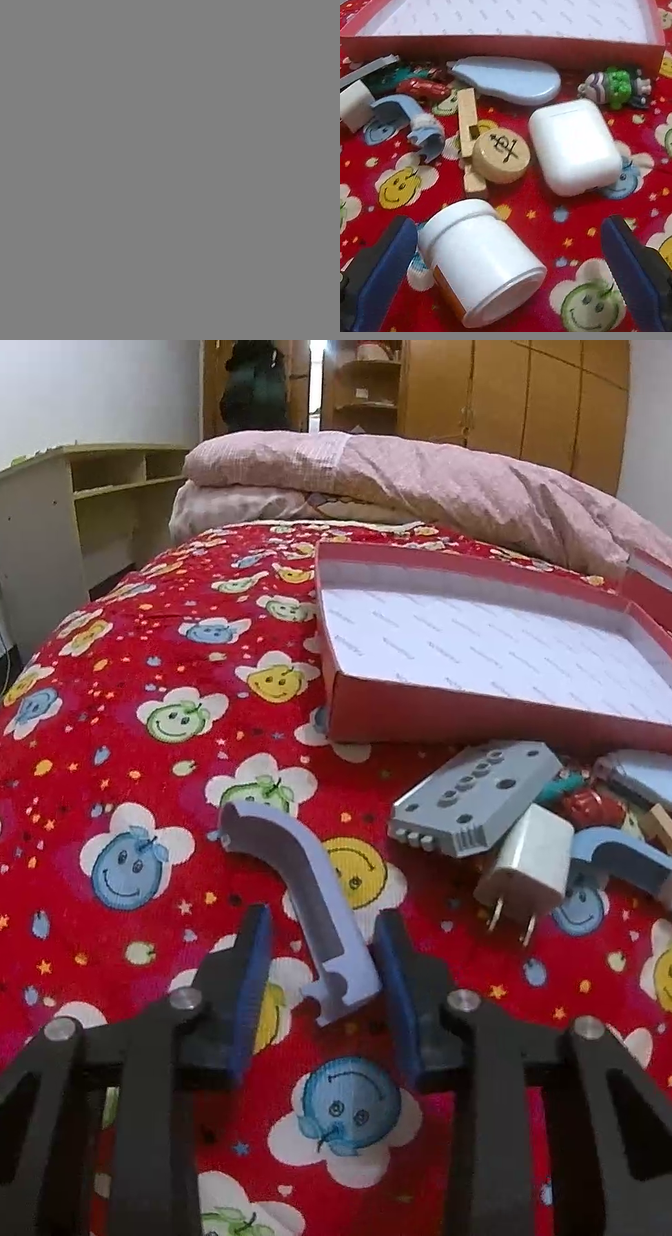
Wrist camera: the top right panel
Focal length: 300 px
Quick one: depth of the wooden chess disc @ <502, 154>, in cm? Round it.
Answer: 15 centimeters.
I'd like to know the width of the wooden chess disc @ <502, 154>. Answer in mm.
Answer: 31 millimeters.
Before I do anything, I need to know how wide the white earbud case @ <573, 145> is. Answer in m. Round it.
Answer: 0.04 meters.
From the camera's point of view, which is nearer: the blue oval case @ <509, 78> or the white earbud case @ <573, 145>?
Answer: The white earbud case.
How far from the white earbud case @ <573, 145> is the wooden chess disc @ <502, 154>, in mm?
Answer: 38 millimeters.
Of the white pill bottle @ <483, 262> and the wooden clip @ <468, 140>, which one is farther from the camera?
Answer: The wooden clip.
